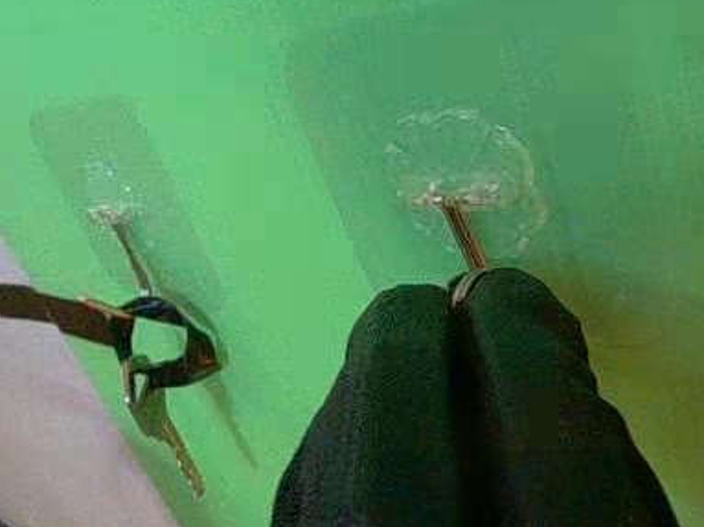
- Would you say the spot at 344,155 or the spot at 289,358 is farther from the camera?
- The spot at 289,358 is the more distant one.
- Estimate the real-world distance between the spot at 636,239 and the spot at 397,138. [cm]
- Looks like 3.5 cm.
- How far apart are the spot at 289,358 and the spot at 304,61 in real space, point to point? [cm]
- ~7.4 cm
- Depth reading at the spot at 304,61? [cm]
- It's roughly 10.7 cm from the lens.
